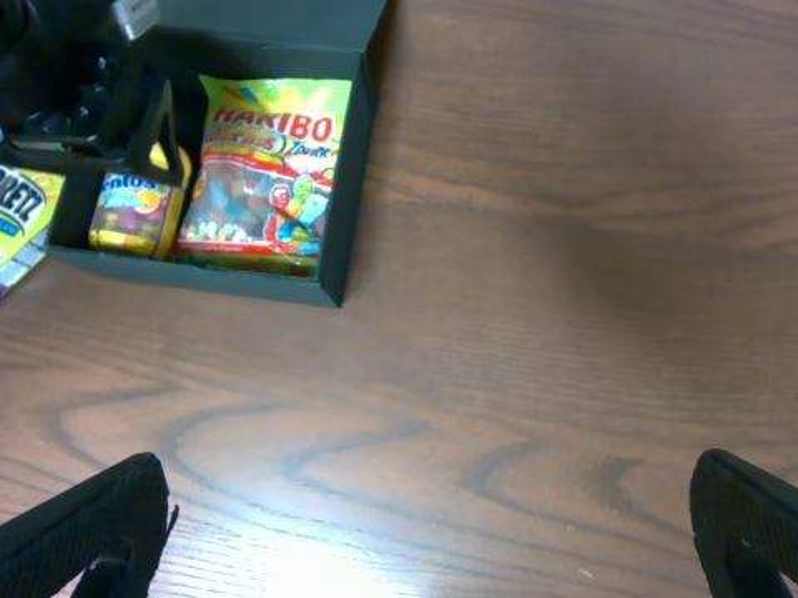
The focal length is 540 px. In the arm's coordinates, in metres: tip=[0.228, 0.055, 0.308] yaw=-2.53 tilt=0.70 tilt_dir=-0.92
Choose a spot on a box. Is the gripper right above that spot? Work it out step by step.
Box: at (220, 39)
Spot straight below the gripper: (434, 460)
Error right in the picture ≈ -0.162 m
Error up in the picture ≈ 0.303 m
Picture right, in the arm's axes = (cos(yaw), sin(yaw)) = (cos(-2.53), sin(-2.53)) = (-0.819, -0.574)
Picture up, in the arm's axes = (-sin(yaw), cos(yaw)) = (0.574, -0.819)
Move = error right · picture right + error up · picture up = -0.162 · (-0.819, -0.574) + 0.303 · (0.574, -0.819) = (0.307, -0.155) m
New position = tip + move = (0.228, 0.055) + (0.307, -0.155) = (0.535, -0.100) m
Distance to move = √(0.307² + (-0.155)²) = 0.344 m
Lined up (within 0.02 m)? 0.344 ≥ 0.02, so no
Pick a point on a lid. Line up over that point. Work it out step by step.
Lid: at (334, 27)
Spot straight below the gripper: (434, 460)
Error right in the picture ≈ -0.077 m
Error up in the picture ≈ 0.319 m
Picture right, in the arm's axes = (cos(yaw), sin(yaw)) = (cos(-2.53), sin(-2.53)) = (-0.819, -0.574)
Picture up, in the arm's axes = (-sin(yaw), cos(yaw)) = (0.574, -0.819)
Move = error right · picture right + error up · picture up = -0.077 · (-0.819, -0.574) + 0.319 · (0.574, -0.819) = (0.246, -0.217) m
New position = tip + move = (0.228, 0.055) + (0.246, -0.217) = (0.474, -0.162) m
Distance to move = √(0.246² + (-0.217)²) = 0.328 m
Lined up before moving (within 0.02 m)? 0.328 ≥ 0.02, so no
